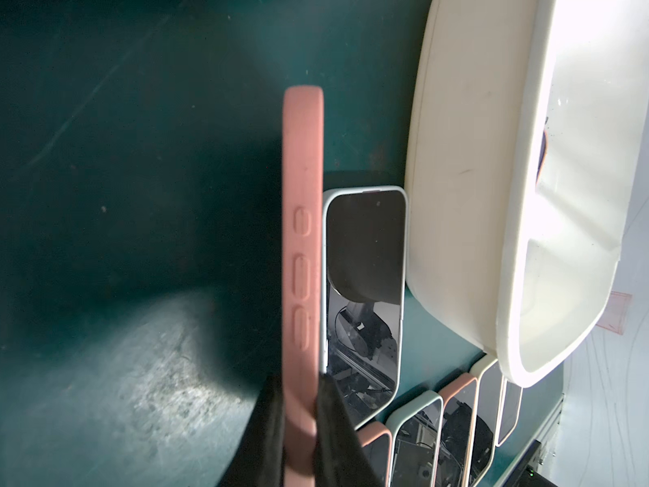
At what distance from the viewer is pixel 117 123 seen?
0.280 feet

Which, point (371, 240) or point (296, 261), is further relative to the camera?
point (371, 240)

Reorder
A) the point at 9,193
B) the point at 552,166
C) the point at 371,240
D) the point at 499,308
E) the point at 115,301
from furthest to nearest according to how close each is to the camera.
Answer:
the point at 552,166
the point at 371,240
the point at 499,308
the point at 115,301
the point at 9,193

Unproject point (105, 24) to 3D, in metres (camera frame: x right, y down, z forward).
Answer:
(-0.070, -0.066, 0.080)

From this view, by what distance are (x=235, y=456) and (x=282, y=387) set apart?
22 mm

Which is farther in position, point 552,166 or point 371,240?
point 552,166

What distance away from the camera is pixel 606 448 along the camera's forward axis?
0.667 metres

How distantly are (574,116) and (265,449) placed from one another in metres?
0.463

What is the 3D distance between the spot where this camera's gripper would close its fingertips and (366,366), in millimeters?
101

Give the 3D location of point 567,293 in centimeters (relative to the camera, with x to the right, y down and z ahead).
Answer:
(27.8, 5.3, 34.1)

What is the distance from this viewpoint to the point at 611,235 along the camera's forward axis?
1.142 feet

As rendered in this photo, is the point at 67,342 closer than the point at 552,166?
Yes

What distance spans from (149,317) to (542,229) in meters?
0.457

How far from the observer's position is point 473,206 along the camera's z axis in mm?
136

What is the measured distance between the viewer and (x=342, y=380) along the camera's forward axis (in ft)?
0.567

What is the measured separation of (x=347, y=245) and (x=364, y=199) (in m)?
0.027

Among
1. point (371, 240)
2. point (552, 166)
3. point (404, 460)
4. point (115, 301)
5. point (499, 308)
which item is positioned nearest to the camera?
point (115, 301)

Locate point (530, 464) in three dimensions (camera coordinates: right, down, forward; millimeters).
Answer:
(375, 380, 544)

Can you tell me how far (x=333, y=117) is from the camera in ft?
0.475

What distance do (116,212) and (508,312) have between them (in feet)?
0.536

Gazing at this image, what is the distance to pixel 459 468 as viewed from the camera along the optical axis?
1.042ft

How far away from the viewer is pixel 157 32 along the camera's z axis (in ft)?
0.292

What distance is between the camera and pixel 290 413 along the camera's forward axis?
78 millimetres

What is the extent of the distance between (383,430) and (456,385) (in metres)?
0.118

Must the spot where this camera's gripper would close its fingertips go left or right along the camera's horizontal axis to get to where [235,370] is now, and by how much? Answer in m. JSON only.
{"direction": "left", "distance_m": 0.035}

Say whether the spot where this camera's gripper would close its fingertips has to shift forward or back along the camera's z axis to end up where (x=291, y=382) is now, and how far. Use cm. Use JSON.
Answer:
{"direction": "back", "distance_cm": 1.7}

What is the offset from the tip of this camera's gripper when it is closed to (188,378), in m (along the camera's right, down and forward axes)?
(-0.051, 0.007, 0.018)
